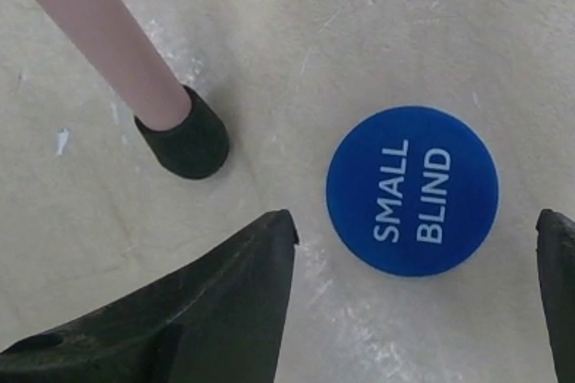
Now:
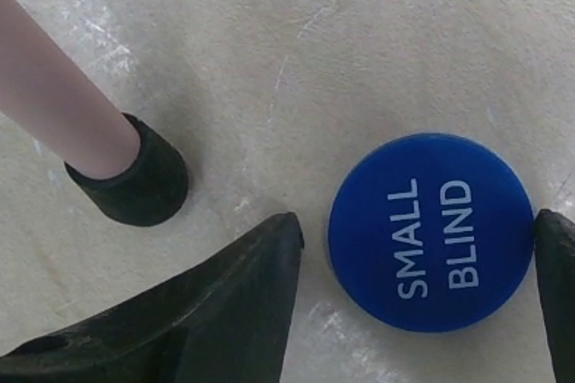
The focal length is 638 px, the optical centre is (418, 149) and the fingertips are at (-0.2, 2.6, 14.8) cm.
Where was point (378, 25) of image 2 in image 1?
[383, 23]
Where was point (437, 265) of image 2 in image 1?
[411, 217]
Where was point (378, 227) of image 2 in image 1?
[369, 174]
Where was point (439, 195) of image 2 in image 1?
[424, 158]
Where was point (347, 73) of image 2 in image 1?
[358, 62]
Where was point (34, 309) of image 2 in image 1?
[104, 250]
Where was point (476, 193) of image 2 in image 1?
[454, 163]
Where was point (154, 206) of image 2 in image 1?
[201, 159]
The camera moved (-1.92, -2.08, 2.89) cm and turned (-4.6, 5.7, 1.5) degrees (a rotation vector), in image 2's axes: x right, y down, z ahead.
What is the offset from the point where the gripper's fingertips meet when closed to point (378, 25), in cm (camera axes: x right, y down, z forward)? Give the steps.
Match in image 1: (383, 23)
Lens distortion: small
Without the rotation = (383, 23) rotated by (4.6, -5.7, -1.5) degrees = (313, -31)
Shift in x = 313 − 378 = -65 px
Pixels from centre = 313 − 418 = -105 px
Depth = (focal length × move right − pixels from centre × move ahead) / shift = (638 × (-1.92) − (-105) × 2.89) / (-65) = (-1224.96 − (-303.45)) / (-65) = -921.51 / (-65) = 14.2 cm
Right of the camera = (x − centre x) × depth / focal length = (378 − 418) × 14.2 / 638 = -0.9 cm
Down from the camera = (y − centre y) × depth / focal length = (25 − 149) × 14.2 / 638 = -2.8 cm
From the fingertips = (right, down, depth) − fingertips = (-0.9, -2.8, 14.2) − (-0.2, 2.6, 14.8) = (-0.7, -5.4, -0.6) cm
Is that point where the fingertips would close? no
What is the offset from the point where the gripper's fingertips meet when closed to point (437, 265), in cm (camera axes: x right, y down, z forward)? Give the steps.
Match in image 1: (411, 217)
Lens distortion: small
Without the rotation = (411, 217) rotated by (4.6, -5.7, -1.5) degrees = (349, 167)
Shift in y = 167 − 265 = -98 px
Pixels from centre = 167 − 149 = 18 px
Depth = (focal length × move down − pixels from centre × move ahead) / shift = (638 × (-2.08) − 18 × 2.89) / (-98) = (-1327.04 − 52.02) / (-98) = -1379.06 / (-98) = 14.1 cm
Right of the camera = (x − centre x) × depth / focal length = (437 − 418) × 14.1 / 638 = 0.4 cm
Down from the camera = (y − centre y) × depth / focal length = (265 − 149) × 14.1 / 638 = 2.6 cm
From the fingertips = (right, down, depth) − fingertips = (0.4, 2.6, 14.1) − (-0.2, 2.6, 14.8) = (0.6, 0.0, -0.7) cm
Is that point where the fingertips would close? yes
